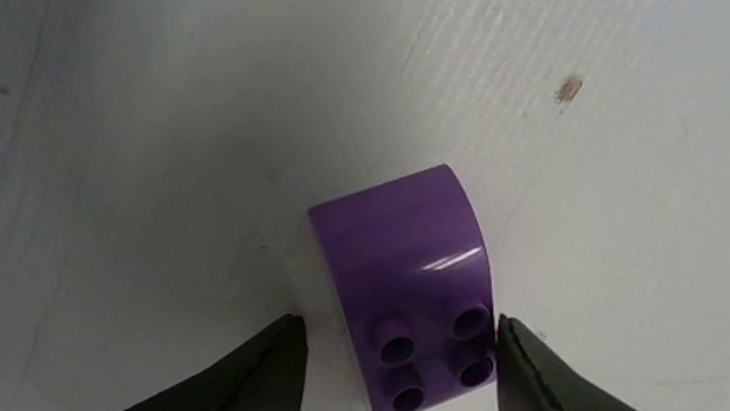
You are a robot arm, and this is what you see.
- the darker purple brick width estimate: 0.031m
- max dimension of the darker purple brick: 0.050m
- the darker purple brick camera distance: 0.128m
